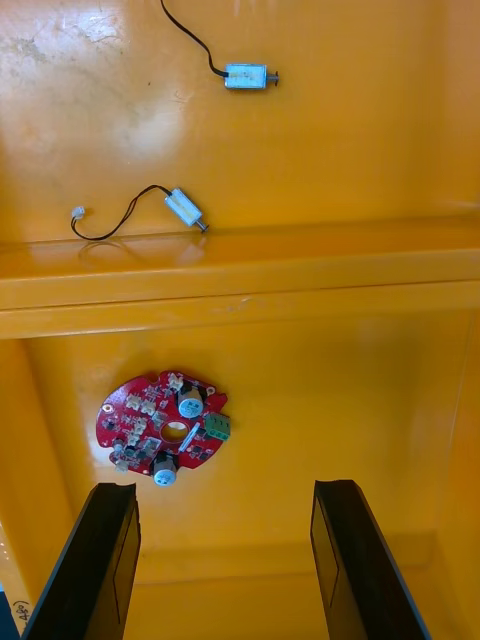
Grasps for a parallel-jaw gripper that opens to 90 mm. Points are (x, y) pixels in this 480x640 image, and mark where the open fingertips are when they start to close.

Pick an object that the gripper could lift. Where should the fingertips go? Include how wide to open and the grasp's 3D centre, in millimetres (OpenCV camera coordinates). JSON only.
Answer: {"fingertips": [[245, 112], [247, 43]], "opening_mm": 33, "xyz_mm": [9, -123, 207]}

